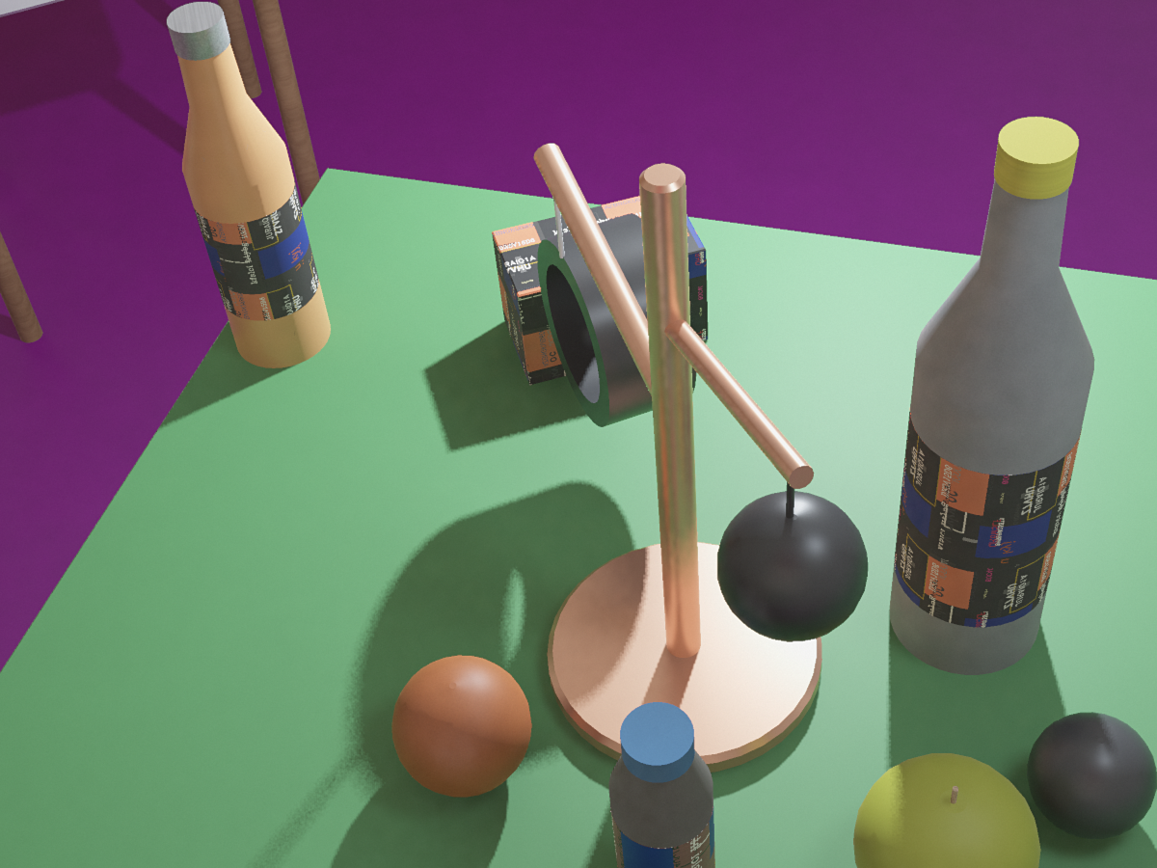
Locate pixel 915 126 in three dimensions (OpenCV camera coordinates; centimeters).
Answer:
(45.1, -41.1, 219.5)

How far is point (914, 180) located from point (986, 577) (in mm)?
1427

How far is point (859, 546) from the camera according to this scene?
604 mm

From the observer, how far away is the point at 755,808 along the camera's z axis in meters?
0.78

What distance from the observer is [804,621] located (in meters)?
0.60

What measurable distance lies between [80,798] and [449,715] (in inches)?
8.00

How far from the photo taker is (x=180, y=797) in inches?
31.85

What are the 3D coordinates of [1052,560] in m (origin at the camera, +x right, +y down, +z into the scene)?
(0.228, 0.061, 0.788)

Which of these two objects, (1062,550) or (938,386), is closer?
(938,386)

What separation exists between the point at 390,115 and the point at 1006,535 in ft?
5.57

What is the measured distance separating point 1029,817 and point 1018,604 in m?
0.12

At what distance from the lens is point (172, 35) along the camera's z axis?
0.87m

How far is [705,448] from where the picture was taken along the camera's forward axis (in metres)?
0.94

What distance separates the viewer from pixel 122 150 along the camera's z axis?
2.29 meters

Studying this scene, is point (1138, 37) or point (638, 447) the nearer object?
point (638, 447)

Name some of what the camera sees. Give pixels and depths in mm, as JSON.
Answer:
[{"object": "ball", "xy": [792, 567], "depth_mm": 590}]

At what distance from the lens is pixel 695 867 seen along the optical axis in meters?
0.70
